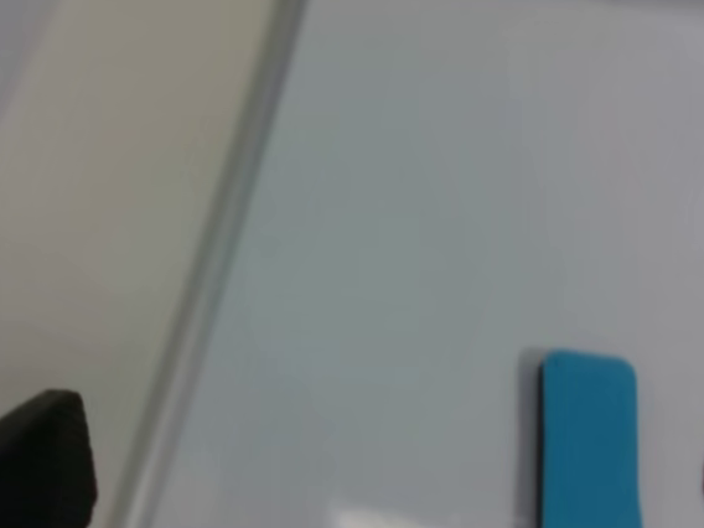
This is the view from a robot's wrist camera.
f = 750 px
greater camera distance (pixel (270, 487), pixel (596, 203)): pixel (596, 203)
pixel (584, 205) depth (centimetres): 46
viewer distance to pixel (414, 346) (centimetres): 42
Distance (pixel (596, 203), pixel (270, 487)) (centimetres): 25
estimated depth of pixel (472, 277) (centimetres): 44
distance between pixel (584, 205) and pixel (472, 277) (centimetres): 8
